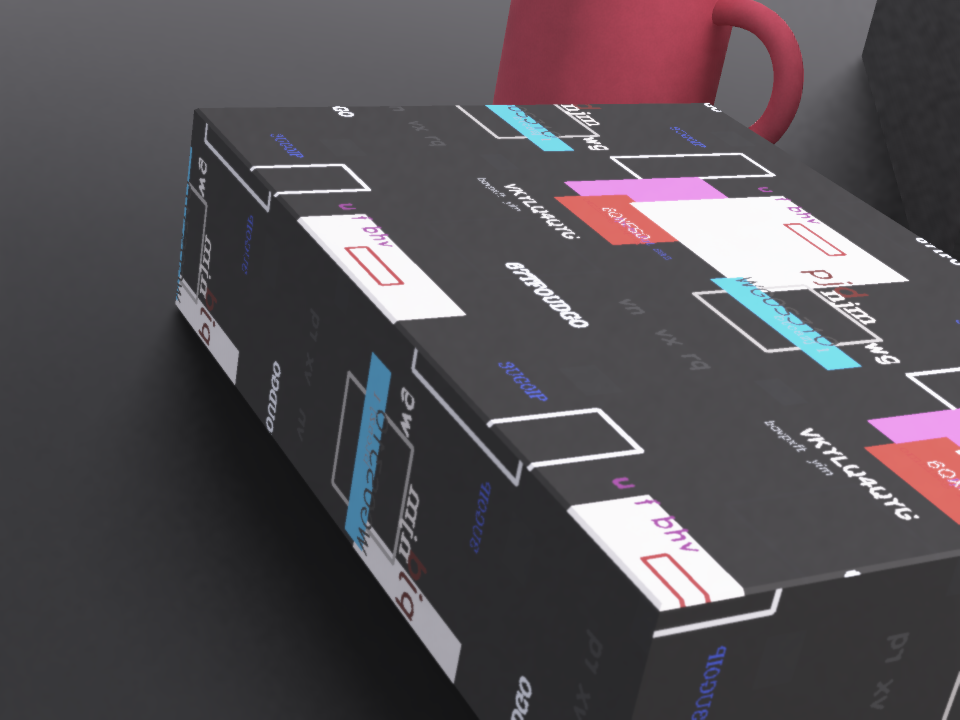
Point 602,92 appears at a camera distance of 578 mm.
The distance from the camera to point 689,570 is 278 mm.
The distance of point 613,360 from point 418,72 is about 354 mm.
When point 639,304 and point 678,153 are compared by distance to the camera, the closer is point 639,304.
In this image, the depth of point 374,229 is roughly 381 mm.
In this image, the depth of point 613,360 is roughly 342 mm.
The estimated depth of point 418,72 from the camera is 673 mm.
